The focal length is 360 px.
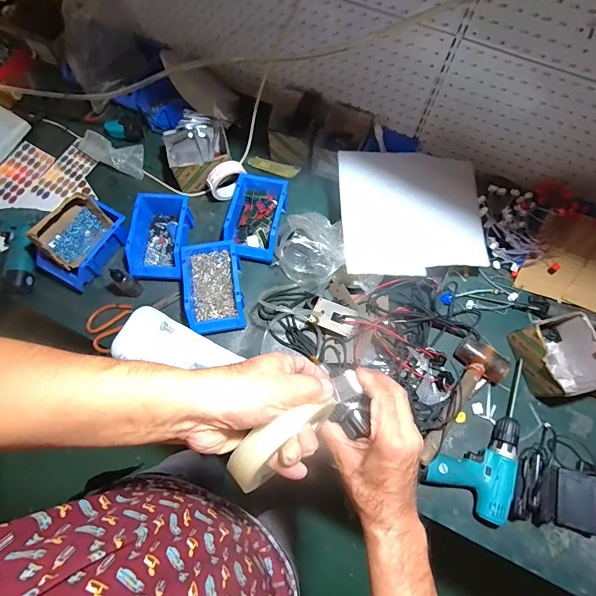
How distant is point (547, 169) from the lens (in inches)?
30.32

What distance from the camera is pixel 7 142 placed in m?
0.928

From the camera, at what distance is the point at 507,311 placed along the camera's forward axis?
79.7 cm

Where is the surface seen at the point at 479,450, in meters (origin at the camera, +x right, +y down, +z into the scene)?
(0.349, 0.294, 0.695)

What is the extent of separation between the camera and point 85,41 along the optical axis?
0.928 meters

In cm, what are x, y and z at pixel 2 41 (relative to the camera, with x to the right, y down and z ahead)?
(-85.5, -74.1, 104.3)

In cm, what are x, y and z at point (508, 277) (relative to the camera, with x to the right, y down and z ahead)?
(48.5, -4.7, 82.8)

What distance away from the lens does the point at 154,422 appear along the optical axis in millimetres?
257

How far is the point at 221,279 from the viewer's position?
784 mm

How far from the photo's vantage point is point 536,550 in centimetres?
65.9

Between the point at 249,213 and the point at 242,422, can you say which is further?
the point at 249,213

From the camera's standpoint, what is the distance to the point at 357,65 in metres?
0.768

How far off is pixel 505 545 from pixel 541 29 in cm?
88.1

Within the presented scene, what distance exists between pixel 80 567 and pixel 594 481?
2.680 feet

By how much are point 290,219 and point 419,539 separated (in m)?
0.555

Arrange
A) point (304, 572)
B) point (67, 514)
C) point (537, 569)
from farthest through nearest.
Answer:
point (304, 572) > point (537, 569) > point (67, 514)

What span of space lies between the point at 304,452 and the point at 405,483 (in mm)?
116

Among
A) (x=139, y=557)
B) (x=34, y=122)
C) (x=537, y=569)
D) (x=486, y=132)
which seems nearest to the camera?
(x=139, y=557)

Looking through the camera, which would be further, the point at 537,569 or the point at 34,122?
the point at 34,122

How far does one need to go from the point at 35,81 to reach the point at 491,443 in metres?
1.403

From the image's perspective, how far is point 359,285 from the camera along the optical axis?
29.97 inches

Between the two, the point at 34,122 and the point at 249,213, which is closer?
the point at 249,213

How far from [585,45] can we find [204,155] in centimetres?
73.1
